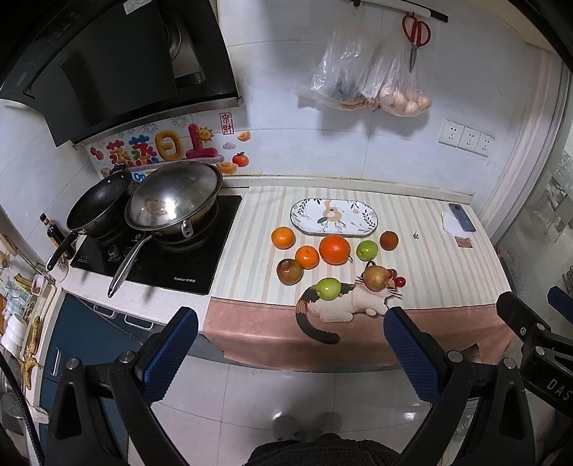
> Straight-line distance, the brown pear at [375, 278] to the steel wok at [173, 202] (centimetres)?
Just about 54.7 centimetres.
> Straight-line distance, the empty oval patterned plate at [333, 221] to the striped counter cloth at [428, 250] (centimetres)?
Just about 32.7 centimetres.
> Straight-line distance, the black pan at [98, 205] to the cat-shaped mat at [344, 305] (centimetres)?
Just about 102.7 centimetres.
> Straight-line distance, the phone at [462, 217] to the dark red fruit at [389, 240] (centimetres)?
Just about 43.0 centimetres.
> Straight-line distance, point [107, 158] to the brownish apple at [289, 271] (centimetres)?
Just about 98.4 centimetres.
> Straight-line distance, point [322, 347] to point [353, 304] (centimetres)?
Just about 13.1 centimetres.
